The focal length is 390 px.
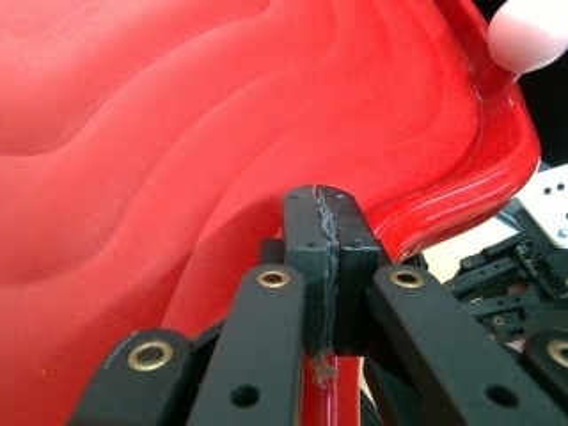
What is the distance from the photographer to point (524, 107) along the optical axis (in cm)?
16.0

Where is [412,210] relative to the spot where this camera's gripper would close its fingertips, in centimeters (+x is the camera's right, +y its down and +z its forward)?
(3.1, -0.7, 0.6)

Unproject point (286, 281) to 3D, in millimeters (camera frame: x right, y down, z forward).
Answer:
(0, 13, 71)

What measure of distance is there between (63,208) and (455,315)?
9.5cm

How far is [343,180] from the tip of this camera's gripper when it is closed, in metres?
0.030

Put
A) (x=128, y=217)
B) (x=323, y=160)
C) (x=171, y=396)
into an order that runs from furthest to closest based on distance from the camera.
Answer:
(x=323, y=160), (x=128, y=217), (x=171, y=396)

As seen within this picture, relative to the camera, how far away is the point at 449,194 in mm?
127

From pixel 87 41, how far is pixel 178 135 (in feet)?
0.117

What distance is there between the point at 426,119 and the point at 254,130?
7.3 centimetres

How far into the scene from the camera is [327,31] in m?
0.150

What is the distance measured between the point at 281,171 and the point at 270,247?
0.041 meters

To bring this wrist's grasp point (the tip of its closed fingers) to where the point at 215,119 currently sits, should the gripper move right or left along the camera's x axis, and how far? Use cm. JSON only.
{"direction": "left", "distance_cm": 3.0}

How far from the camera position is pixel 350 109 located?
0.146 metres

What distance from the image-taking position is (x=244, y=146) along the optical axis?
0.127 m

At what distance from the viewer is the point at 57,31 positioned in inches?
4.06

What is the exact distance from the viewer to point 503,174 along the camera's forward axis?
13.6 cm

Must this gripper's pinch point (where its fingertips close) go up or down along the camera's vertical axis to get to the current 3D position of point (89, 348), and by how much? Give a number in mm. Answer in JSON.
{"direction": "down", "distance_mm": 28}

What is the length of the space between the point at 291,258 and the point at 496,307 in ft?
0.730

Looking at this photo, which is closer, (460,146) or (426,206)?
(426,206)

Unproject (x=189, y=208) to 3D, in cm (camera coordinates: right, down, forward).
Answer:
(-2.8, -0.1, 11.4)

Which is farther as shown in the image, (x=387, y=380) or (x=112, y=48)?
(x=112, y=48)

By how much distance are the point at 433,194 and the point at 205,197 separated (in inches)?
2.91

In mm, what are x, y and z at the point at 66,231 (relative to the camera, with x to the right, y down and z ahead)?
(-57, 5, 99)

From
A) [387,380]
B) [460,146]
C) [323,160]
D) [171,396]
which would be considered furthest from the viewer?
[460,146]

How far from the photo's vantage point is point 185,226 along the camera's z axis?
11.3 cm

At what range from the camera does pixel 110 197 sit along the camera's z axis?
0.106 m

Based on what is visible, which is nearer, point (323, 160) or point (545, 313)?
point (323, 160)
